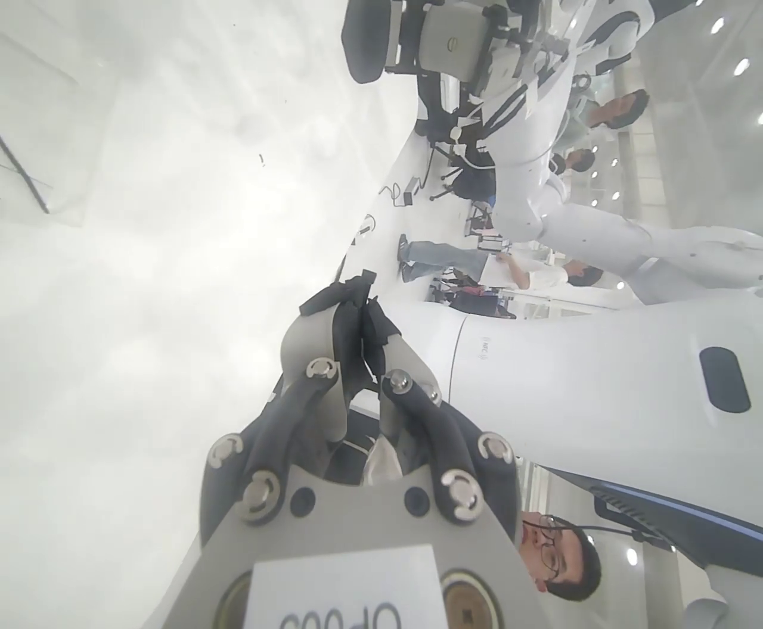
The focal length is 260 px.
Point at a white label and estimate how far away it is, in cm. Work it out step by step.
Location: (390, 588)
Endpoints: (251, 587), (440, 587)
Apparent span = 440 − 251 = 189 px
True span ≈ 3.3 cm
Distance = focal length × true span ÷ apparent span = 260 × 3.3 ÷ 189 = 4.5 cm
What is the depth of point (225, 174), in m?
0.26
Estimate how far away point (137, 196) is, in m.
0.20
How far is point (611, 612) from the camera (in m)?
3.27
